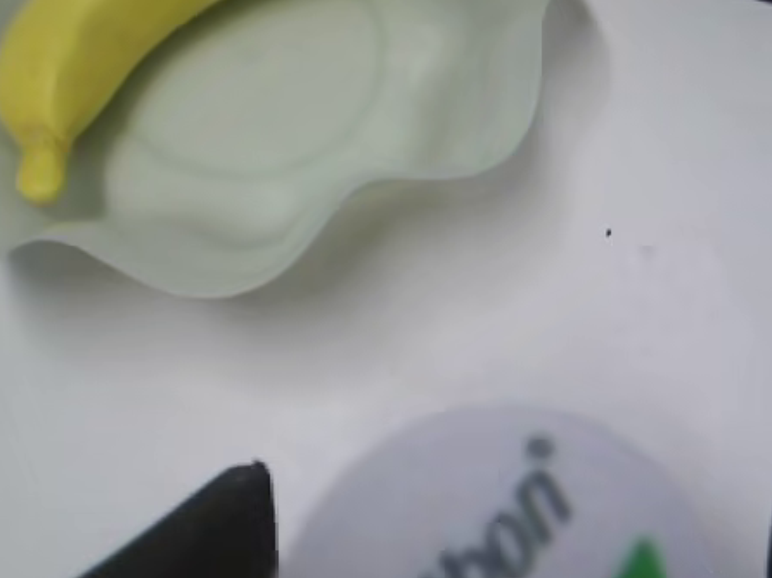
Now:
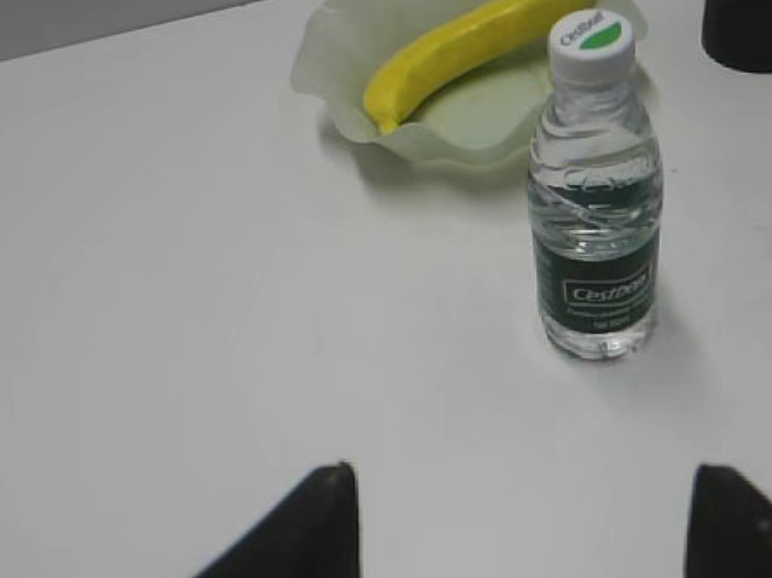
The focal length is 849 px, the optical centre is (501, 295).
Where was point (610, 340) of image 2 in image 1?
out of view
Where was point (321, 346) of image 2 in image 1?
out of view
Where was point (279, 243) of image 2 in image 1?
out of view
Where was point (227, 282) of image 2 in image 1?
out of view
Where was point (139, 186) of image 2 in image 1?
out of view
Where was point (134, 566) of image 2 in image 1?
out of view
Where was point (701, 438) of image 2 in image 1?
out of view
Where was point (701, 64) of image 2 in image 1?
out of view
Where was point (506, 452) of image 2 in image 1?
out of view
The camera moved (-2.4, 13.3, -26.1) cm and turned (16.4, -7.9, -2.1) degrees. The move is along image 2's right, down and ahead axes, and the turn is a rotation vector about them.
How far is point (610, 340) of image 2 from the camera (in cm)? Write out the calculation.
Match in image 1: out of view, so can't triangulate
Depth ≈ 40.1 cm
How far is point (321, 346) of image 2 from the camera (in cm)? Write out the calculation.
Match in image 1: out of view, so can't triangulate
Depth ≈ 44.3 cm
